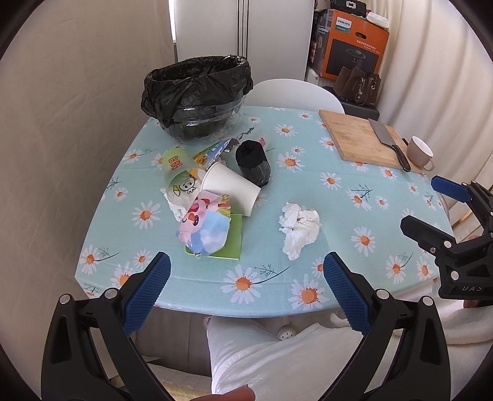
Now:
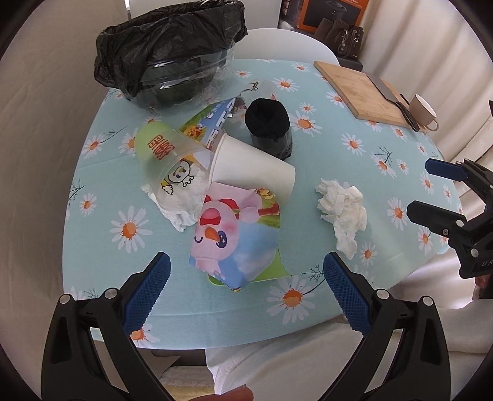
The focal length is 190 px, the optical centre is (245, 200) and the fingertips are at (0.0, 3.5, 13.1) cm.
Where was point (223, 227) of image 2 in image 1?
[198, 213]
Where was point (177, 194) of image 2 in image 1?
[181, 197]
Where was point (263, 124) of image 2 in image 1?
[243, 157]
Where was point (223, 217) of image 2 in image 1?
[199, 207]
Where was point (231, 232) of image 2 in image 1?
[201, 215]
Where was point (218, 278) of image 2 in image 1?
[189, 246]
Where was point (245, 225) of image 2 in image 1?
[209, 212]
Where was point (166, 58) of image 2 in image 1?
[189, 105]
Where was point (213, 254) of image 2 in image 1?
[189, 229]
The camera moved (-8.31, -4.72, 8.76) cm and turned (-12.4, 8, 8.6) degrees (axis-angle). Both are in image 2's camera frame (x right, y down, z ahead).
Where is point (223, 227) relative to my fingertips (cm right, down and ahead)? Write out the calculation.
In image 1: (198, 213)
Lens distortion: small
With the camera's turn undone = (198, 213) rotated by (12.4, -8, -8.6) degrees = (168, 181)
Parallax in x = 168 - 223 = -55 px
Pixels from centre = 168 - 245 = -77 px
Depth = (focal length * move right - pixels from centre * move ahead) / parallax = (190 * (-8.31) - (-77) * 8.76) / (-55) = (-1578.9 - (-674.52)) / (-55) = -904.38 / (-55) = 16.4 cm
Right of the camera = (x - centre x) * depth / focal length = (223 - 245) * 16.4 / 190 = -1.9 cm
Down from the camera = (y - centre y) * depth / focal length = (227 - 200) * 16.4 / 190 = 2.3 cm
Offset = (right, down, depth) - fingertips = (-1.9, 2.3, 16.4) - (0.0, 3.5, 13.1) = (-1.9, -1.2, 3.3) cm
If I closed now, would that point be between the fingertips? no
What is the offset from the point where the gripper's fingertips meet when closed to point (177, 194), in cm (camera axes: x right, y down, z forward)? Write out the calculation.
In image 1: (181, 197)
Lens distortion: small
With the camera's turn undone = (181, 197) rotated by (12.4, -8, -8.6) degrees = (145, 166)
Parallax in x = 145 - 177 = -32 px
Pixels from centre = 145 - 245 = -100 px
Depth = (focal length * move right - pixels from centre * move ahead) / parallax = (190 * (-8.31) - (-100) * 8.76) / (-32) = (-1578.9 - (-876)) / (-32) = -702.9 / (-32) = 22.0 cm
Right of the camera: about -8.3 cm
Down from the camera: about -0.7 cm
Offset = (right, down, depth) - fingertips = (-8.3, -0.7, 22.0) - (0.0, 3.5, 13.1) = (-8.3, -4.2, 8.9) cm
If I closed now, would that point be between the fingertips? no
